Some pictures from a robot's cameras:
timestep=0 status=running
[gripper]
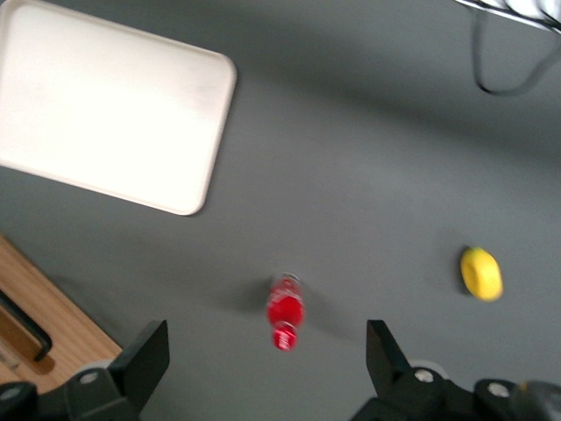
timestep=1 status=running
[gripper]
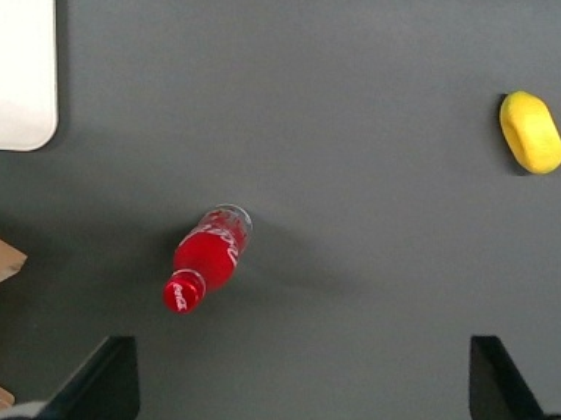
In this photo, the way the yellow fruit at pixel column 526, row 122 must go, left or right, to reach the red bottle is left.
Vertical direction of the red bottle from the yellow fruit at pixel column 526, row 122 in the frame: down
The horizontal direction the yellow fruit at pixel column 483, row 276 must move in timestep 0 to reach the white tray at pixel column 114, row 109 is left.
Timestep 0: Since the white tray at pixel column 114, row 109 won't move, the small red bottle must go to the left in the image to meet it.
